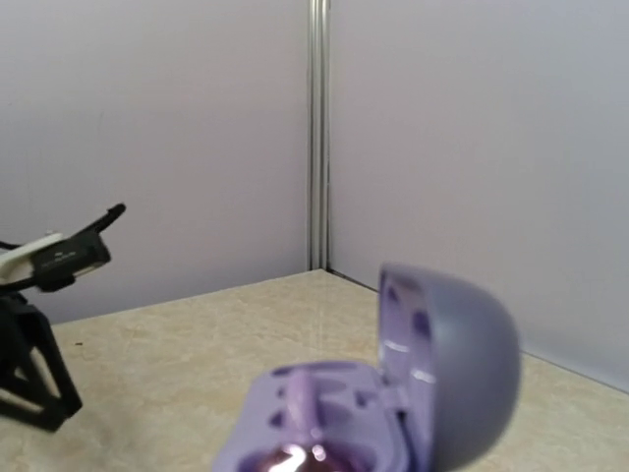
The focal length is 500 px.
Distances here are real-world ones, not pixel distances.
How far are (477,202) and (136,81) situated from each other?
55.6 centimetres

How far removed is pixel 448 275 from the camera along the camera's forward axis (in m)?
0.749

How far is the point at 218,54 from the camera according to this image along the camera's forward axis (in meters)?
0.825

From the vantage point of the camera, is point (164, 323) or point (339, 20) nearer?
point (164, 323)

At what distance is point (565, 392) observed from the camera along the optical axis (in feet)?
1.725

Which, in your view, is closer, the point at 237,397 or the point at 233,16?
the point at 237,397

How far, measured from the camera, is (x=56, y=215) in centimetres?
72.2

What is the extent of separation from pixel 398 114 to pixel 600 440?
1.863ft

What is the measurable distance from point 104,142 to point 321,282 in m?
0.443

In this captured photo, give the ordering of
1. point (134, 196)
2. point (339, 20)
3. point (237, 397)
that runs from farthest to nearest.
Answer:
point (339, 20), point (134, 196), point (237, 397)

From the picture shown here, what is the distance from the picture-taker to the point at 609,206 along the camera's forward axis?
54.5 centimetres

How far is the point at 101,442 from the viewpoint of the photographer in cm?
44.2

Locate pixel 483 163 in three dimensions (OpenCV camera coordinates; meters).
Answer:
(0.247, -0.103, 0.689)

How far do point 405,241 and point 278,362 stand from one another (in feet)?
1.100

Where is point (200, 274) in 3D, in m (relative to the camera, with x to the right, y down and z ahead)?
(-0.196, 0.070, 0.893)

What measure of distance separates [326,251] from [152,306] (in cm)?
38.3

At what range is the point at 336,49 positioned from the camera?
0.910 m

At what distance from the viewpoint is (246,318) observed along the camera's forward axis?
2.441 ft

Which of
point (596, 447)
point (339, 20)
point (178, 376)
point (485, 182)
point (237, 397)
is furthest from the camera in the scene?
point (339, 20)

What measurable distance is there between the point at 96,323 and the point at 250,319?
232 mm

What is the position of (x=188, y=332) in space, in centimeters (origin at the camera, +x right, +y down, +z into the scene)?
(-17.1, 13.6, 68.9)

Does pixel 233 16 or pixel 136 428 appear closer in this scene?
pixel 136 428

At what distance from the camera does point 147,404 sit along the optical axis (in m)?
0.511
